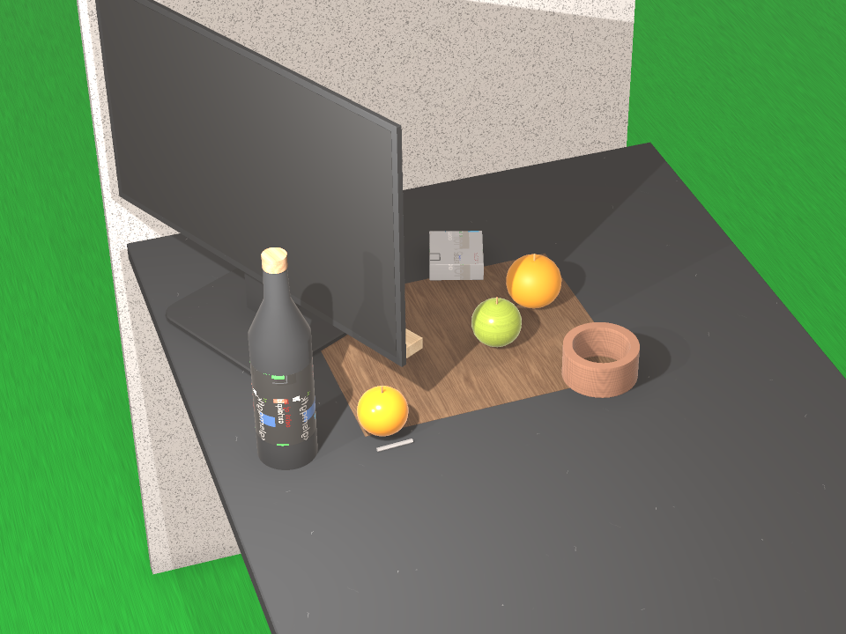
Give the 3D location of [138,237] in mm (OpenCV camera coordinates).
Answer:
(-432, -121, 2972)

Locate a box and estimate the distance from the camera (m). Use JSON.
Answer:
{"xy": [456, 255], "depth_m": 2.756}

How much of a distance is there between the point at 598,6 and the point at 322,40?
0.442m

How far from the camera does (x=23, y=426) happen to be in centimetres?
370.0

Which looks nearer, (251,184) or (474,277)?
(251,184)

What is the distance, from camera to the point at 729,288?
2734 millimetres

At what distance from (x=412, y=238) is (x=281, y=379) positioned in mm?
550

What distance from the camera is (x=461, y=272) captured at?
9.014ft

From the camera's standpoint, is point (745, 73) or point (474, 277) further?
point (745, 73)

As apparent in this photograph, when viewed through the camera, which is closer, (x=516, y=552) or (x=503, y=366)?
(x=516, y=552)

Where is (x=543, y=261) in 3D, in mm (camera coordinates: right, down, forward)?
(164, -75, 2670)

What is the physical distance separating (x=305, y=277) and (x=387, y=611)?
1.647 feet

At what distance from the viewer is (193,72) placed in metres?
2.511

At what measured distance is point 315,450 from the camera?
2.453m

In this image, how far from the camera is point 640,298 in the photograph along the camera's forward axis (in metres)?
2.716

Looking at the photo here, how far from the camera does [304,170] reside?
95.65 inches

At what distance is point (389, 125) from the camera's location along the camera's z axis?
226.5cm

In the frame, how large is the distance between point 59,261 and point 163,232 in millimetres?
1212
